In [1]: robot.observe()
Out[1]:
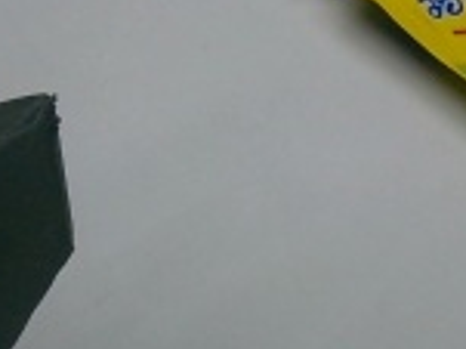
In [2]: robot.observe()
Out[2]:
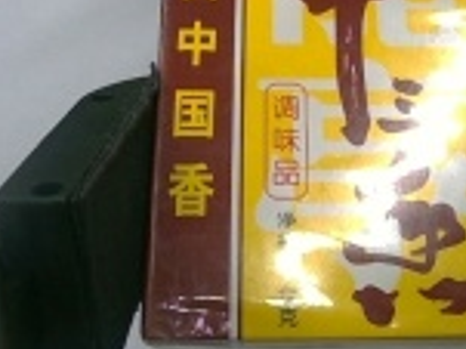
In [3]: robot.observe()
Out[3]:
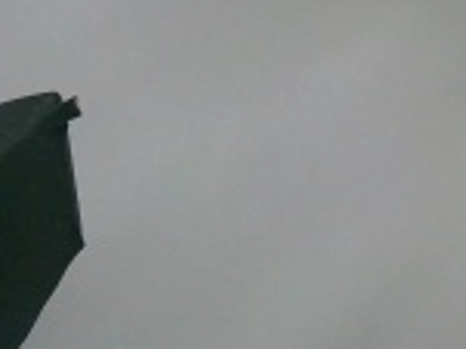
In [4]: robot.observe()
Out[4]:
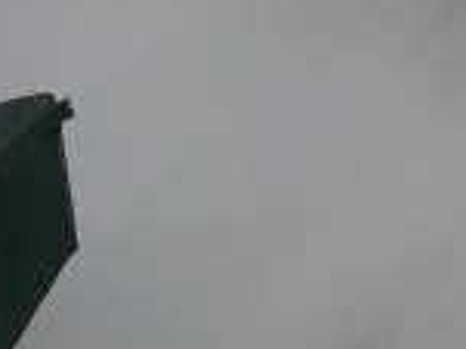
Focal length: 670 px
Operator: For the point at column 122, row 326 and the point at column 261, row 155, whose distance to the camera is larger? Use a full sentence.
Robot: Between the point at column 122, row 326 and the point at column 261, row 155, the object deeper in the scene is the point at column 261, row 155.
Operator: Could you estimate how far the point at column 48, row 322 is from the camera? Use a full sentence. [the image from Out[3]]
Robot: The point at column 48, row 322 lies at roughly 198 millimetres from the camera.
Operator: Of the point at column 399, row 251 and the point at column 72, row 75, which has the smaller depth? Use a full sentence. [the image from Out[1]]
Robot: Of the point at column 399, row 251 and the point at column 72, row 75, the camera is closer to the point at column 399, row 251.
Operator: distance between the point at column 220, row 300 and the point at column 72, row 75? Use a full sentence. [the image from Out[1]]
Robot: The real-world distance between the point at column 220, row 300 and the point at column 72, row 75 is approximately 106 millimetres.
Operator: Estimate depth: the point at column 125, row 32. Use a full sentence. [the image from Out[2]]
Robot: Relative to the camera, the point at column 125, row 32 sits at a depth of 316 millimetres.
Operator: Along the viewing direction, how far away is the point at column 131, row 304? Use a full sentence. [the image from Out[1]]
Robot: The z-distance from the camera to the point at column 131, row 304 is 182 millimetres.
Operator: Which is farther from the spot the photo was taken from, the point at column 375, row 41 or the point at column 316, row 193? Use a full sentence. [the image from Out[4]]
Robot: Measured from the camera, the farther of the point at column 375, row 41 and the point at column 316, row 193 is the point at column 375, row 41.
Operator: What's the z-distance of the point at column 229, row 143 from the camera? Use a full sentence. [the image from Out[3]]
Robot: Along the camera's viewing axis, the point at column 229, row 143 is 245 millimetres out.
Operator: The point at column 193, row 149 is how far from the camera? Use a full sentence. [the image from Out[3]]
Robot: As far as I can tell, the point at column 193, row 149 is 241 millimetres from the camera.
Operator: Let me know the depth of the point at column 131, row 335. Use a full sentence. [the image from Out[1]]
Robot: The range from the camera to the point at column 131, row 335 is 176 millimetres.
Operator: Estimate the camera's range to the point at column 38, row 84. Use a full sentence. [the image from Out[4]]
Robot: The depth of the point at column 38, row 84 is 255 millimetres.
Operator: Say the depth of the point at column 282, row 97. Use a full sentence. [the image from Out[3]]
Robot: Seen from the camera, the point at column 282, row 97 lies at a depth of 261 millimetres.
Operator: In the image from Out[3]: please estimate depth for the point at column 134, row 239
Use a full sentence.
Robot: The depth at the point at column 134, row 239 is 217 millimetres.
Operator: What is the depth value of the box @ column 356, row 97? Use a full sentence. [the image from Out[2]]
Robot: The camera is separated from the box @ column 356, row 97 by 84 millimetres.
